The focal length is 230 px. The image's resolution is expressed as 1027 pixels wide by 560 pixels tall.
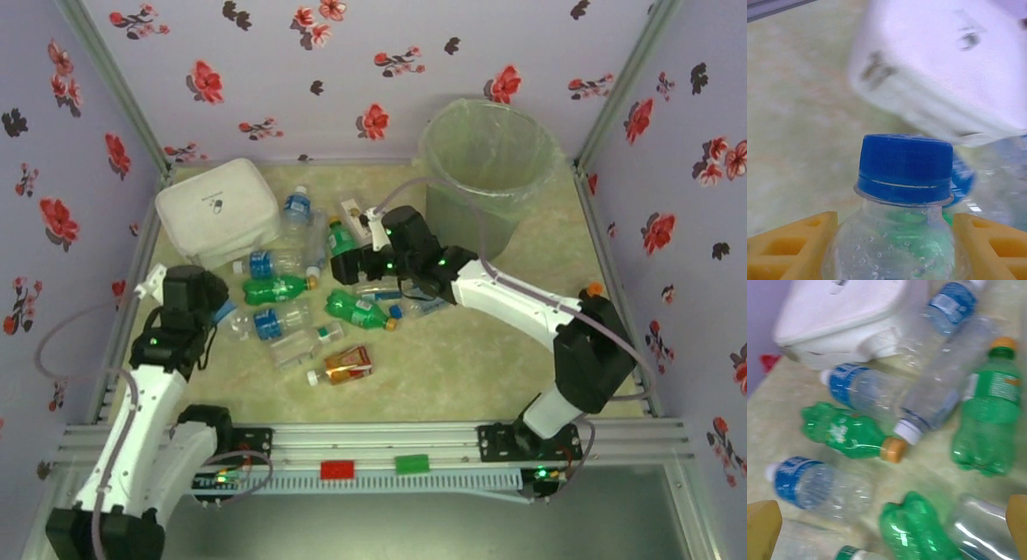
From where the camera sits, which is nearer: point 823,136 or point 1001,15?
point 823,136

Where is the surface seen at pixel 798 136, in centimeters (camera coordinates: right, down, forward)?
(-9.6, -0.4, 25.0)

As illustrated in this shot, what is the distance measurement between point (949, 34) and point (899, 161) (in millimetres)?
251

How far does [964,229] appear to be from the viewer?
0.259 feet

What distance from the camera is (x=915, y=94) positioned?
25.2cm

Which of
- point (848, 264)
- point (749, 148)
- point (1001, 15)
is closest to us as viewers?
point (848, 264)

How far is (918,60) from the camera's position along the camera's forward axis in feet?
0.775

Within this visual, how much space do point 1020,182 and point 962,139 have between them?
122mm

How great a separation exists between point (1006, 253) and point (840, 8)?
35.9cm

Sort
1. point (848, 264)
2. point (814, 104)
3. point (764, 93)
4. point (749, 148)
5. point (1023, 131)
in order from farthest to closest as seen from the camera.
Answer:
1. point (1023, 131)
2. point (814, 104)
3. point (764, 93)
4. point (749, 148)
5. point (848, 264)

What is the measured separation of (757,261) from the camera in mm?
60

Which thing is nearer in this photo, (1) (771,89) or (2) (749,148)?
(2) (749,148)

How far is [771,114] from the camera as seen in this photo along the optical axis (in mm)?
244

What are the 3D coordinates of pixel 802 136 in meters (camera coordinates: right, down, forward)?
(-0.092, -0.004, 0.252)

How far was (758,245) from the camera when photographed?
0.068 m

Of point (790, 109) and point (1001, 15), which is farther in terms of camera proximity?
point (1001, 15)

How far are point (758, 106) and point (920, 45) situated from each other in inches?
7.14

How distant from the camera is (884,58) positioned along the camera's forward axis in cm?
22.1

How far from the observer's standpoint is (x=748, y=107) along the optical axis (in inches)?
9.29

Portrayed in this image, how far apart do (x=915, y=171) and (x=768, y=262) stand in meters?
0.049

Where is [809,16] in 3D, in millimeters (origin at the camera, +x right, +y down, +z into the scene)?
(-102, -162, 300)

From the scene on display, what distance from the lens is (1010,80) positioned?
309 millimetres

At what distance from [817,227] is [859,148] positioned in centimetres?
20.1
